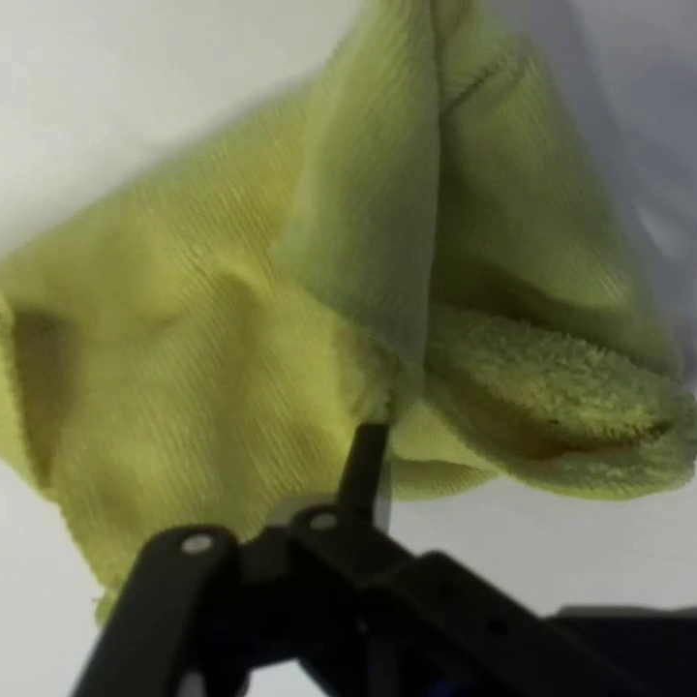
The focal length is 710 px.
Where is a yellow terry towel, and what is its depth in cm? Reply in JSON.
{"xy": [356, 269], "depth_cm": 15.5}
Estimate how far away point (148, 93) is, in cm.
17.9
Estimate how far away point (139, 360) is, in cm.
18.6
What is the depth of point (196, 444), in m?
0.177
